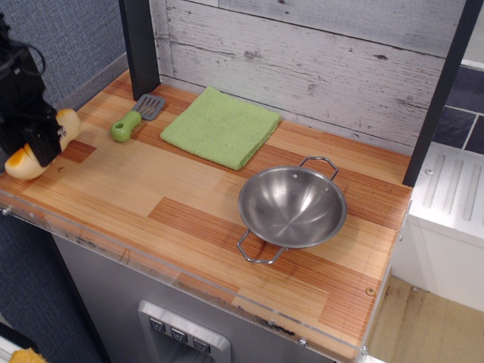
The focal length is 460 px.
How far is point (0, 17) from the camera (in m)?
0.390
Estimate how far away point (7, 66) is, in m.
0.389
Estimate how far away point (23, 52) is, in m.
0.408
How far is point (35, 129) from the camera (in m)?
0.418
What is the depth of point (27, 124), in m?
0.429
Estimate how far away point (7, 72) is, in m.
0.397
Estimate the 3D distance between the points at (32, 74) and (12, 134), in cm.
7.1
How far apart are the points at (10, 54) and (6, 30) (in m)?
0.020
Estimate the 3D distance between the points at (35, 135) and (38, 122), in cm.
1.3
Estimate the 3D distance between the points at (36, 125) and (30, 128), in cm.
0.6
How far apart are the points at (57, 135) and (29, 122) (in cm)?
2.8
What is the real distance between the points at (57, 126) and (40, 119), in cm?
1.7
